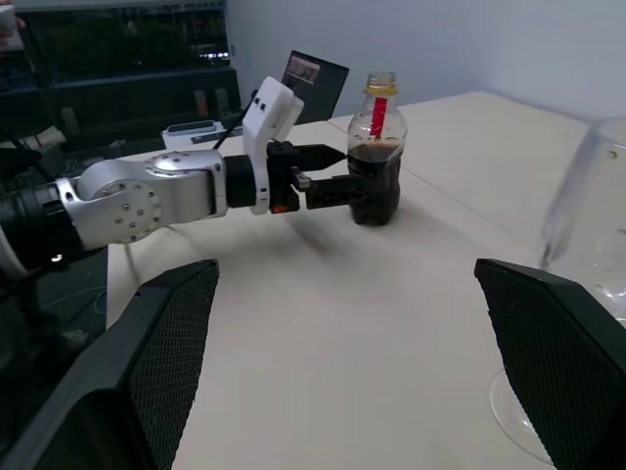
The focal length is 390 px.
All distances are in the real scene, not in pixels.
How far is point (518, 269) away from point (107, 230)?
0.985 feet

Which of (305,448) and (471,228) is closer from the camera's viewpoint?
(305,448)

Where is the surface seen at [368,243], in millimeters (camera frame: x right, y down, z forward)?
(63, 9, 403)

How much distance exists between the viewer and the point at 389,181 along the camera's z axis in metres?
0.402

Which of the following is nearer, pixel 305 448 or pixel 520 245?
pixel 305 448

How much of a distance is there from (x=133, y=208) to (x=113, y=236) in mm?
29

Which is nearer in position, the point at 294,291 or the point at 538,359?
the point at 538,359

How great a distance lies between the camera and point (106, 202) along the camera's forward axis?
11.53 inches

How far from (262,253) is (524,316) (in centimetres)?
33.2

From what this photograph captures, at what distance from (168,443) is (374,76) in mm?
374

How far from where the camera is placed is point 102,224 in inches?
11.80

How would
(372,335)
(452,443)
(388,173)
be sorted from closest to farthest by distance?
(452,443), (372,335), (388,173)

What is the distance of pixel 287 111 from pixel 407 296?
18.7cm

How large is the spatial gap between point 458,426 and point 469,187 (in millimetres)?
321

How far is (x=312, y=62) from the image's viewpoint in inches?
35.99

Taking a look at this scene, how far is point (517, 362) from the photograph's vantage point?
0.083 metres

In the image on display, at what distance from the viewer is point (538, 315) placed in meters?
0.076

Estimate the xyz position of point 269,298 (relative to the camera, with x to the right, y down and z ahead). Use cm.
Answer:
(-3.5, 5.7, 34.6)

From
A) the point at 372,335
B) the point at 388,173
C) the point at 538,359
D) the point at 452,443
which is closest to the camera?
the point at 538,359

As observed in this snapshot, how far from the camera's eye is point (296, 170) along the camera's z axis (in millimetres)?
357

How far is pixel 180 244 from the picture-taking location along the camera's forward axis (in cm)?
42.1

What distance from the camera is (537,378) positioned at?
7.6 centimetres

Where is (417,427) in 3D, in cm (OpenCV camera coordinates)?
(6.8, 12.1, 24.0)
